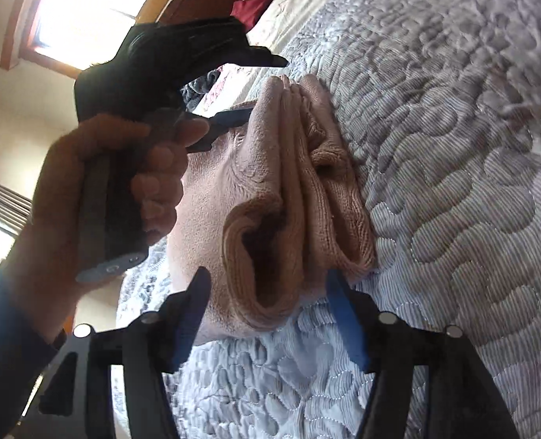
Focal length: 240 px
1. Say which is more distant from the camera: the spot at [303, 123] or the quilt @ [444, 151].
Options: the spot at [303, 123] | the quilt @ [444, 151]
the spot at [303, 123]
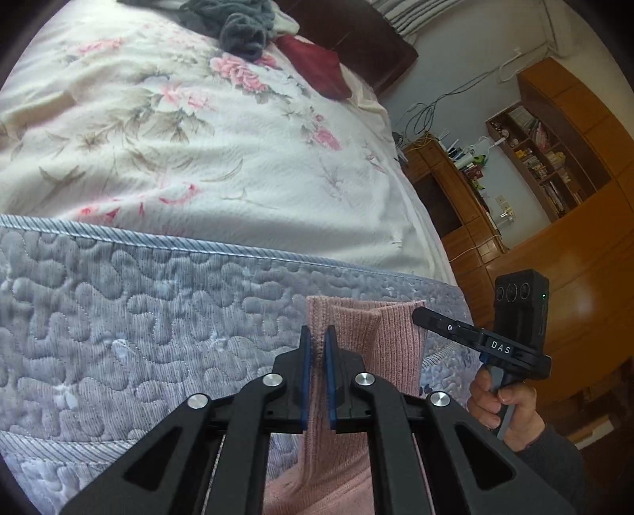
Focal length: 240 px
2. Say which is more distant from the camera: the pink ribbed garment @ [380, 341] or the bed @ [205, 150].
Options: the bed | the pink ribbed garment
the bed
